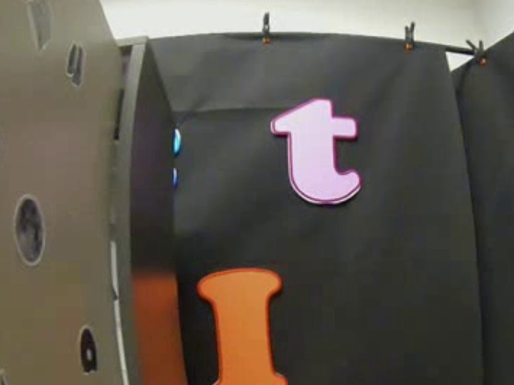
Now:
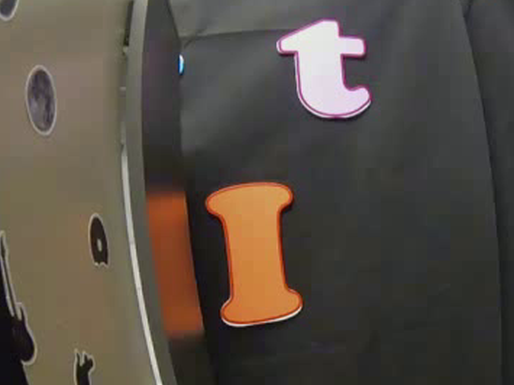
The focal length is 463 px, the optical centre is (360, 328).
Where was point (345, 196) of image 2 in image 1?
[334, 281]
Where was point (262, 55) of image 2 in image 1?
[257, 135]
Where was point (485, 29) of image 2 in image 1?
[476, 106]
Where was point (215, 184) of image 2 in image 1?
[206, 267]
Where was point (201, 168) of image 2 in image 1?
[193, 250]
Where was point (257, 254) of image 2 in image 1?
[245, 338]
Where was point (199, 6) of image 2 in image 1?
[196, 78]
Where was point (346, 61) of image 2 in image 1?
[338, 143]
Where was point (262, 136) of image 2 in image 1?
[255, 218]
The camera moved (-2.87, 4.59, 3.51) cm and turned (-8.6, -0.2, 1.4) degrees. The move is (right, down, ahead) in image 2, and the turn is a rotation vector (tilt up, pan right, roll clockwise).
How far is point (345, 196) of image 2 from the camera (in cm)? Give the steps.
Match in image 1: (334, 281)
Lens distortion: too large to triangulate
Estimated depth ~ 91.9 cm
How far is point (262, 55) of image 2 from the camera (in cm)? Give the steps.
Match in image 1: (257, 135)
Lens distortion: too large to triangulate
Estimated depth ~ 78.9 cm
